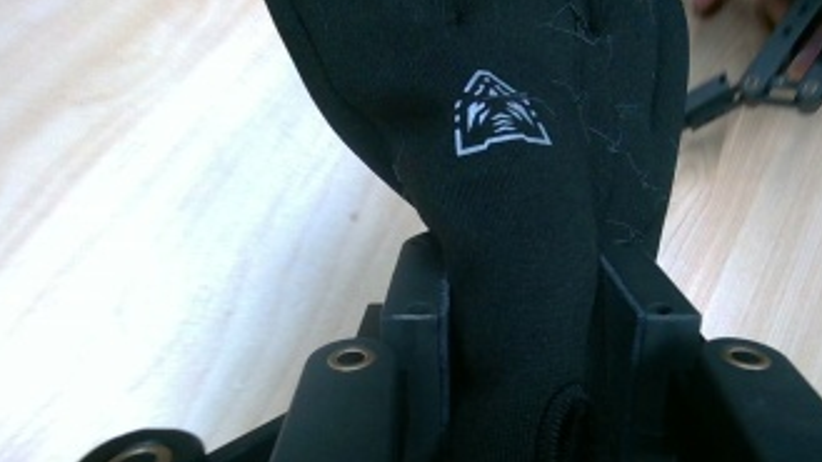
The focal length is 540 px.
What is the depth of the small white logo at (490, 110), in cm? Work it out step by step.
Real span ≈ 1.6 cm
Opposite edges: (453, 116), (539, 103)
Span in the image = √((539 - 453)² + (116 - 103)²) = 87 px
Distance = focal length · real span / span in the image = 540 · 1.6 / 87 = 9.9 cm
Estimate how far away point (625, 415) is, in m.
0.087
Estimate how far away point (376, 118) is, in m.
0.102
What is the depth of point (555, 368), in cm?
8.7
